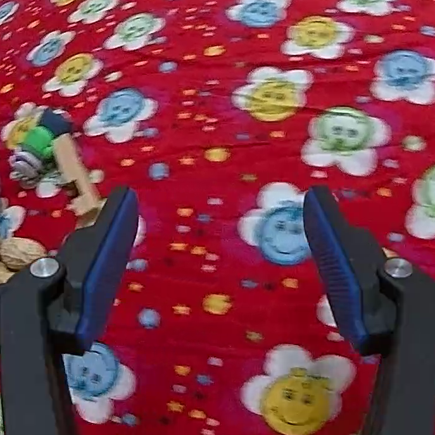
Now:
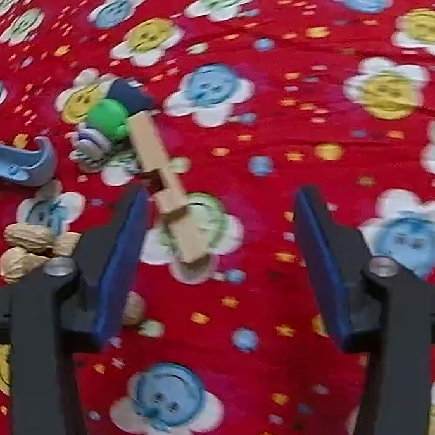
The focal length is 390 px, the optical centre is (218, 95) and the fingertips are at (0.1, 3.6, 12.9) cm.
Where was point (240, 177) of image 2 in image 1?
[143, 182]
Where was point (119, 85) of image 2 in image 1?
[48, 114]
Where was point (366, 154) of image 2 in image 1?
[249, 153]
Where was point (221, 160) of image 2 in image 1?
[127, 169]
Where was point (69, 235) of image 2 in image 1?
[13, 239]
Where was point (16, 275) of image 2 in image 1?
out of view
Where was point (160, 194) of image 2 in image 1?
[76, 200]
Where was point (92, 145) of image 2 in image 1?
[27, 165]
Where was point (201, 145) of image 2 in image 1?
[112, 158]
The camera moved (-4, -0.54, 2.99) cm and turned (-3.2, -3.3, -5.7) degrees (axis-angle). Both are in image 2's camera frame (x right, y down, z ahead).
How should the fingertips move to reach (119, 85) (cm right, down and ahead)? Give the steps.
Same point in image 1: (48, 114)
Lens distortion: too large to triangulate
Depth by eye ≈ 19.2 cm
Right of the camera = (x − centre x) × depth ÷ focal length = (119 − 218) × 19.2 ÷ 390 = -4.9 cm
Down from the camera = (y − centre y) × depth ÷ focal length = (85 − 95) × 19.2 ÷ 390 = -0.5 cm
Offset = (right, down, depth) − fingertips = (-4.9, -0.5, 19.2) − (0.1, 3.6, 12.9) = (-5.0, -4.1, 6.3) cm
If I closed now, would that point be between the fingertips? no
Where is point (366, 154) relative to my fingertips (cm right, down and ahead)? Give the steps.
Same point in image 1: (249, 153)
Lens distortion: too large to triangulate
Depth by eye ≈ 15.8 cm
Right of the camera ≈ 6.4 cm
Down from the camera ≈ 2.5 cm
Offset = (right, down, depth) − fingertips = (6.4, 2.5, 15.8) − (0.1, 3.6, 12.9) = (6.3, -1.1, 2.9) cm
If I closed now, would that point be between the fingertips? no
